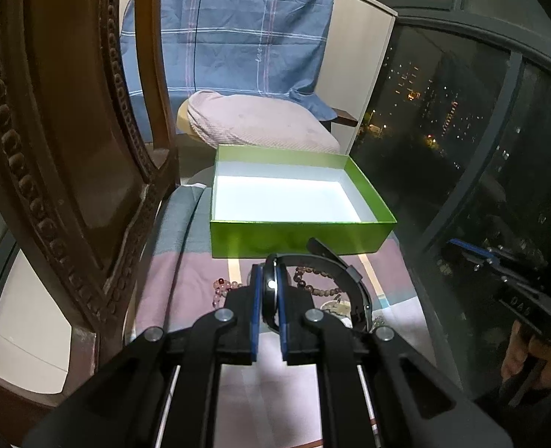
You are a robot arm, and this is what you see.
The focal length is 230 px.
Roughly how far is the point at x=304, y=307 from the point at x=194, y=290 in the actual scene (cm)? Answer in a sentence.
distance from the point at x=304, y=307 to the point at x=194, y=290 is roughly 21.6 cm
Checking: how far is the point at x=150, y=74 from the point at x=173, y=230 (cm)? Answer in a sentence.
The estimated distance from the point at x=173, y=230 to the point at x=150, y=74 is 21.8 cm.
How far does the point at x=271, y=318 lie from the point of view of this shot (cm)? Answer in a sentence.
The point at x=271, y=318 sits 11.4 cm from the camera.
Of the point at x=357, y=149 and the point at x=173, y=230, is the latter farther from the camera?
Nope
